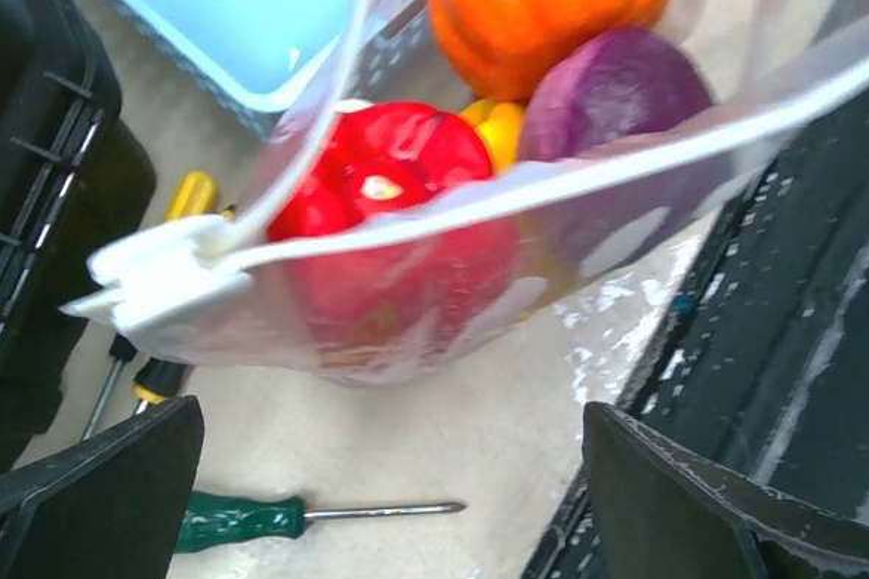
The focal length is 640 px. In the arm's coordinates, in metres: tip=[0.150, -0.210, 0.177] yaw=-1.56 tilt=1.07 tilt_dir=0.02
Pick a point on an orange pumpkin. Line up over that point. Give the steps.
Orange pumpkin: at (520, 2)
Going straight down, the gripper lands at: (405, 435)
Gap right in the picture ~ 0.036 m
Gap up in the picture ~ 0.126 m
Picture right, in the arm's axes = (cos(yaw), sin(yaw)) = (cos(-1.56), sin(-1.56)) = (0.011, -1.000)
Picture up, in the arm's axes = (-sin(yaw), cos(yaw)) = (1.000, 0.011)
Move = gap right * picture right + gap up * picture up = 0.036 * (0.011, -1.000) + 0.126 * (1.000, 0.011) = (0.126, -0.035) m
Goal = tip + move = (0.150, -0.210) + (0.126, -0.035) = (0.276, -0.245) m
Distance to move = sqrt(0.126**2 + (-0.035)**2) = 0.131 m
Lined up already (within 0.02 m)? 0.131 >= 0.02, so no
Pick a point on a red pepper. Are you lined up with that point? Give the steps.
Red pepper: at (406, 150)
Going straight down, the gripper lands at: (405, 435)
Gap right in the picture ~ 0.003 m
Gap up in the picture ~ 0.071 m
Picture right, in the arm's axes = (cos(yaw), sin(yaw)) = (cos(-1.56), sin(-1.56)) = (0.011, -1.000)
Picture up, in the arm's axes = (-sin(yaw), cos(yaw)) = (1.000, 0.011)
Move = gap right * picture right + gap up * picture up = 0.003 * (0.011, -1.000) + 0.071 * (1.000, 0.011) = (0.071, -0.002) m
Goal = tip + move = (0.150, -0.210) + (0.071, -0.002) = (0.221, -0.212) m
Distance to move = sqrt(0.071**2 + (-0.002)**2) = 0.071 m
Lined up (within 0.02 m)? 0.071 >= 0.02, so no
